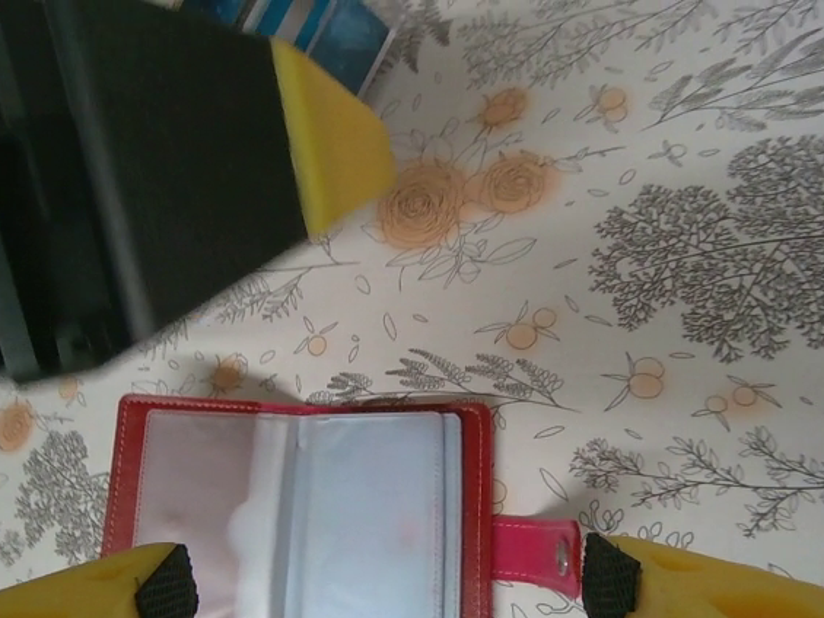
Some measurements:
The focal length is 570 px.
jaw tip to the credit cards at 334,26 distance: 9.7 inches.
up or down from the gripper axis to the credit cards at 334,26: Up.
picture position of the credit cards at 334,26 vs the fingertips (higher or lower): Higher.
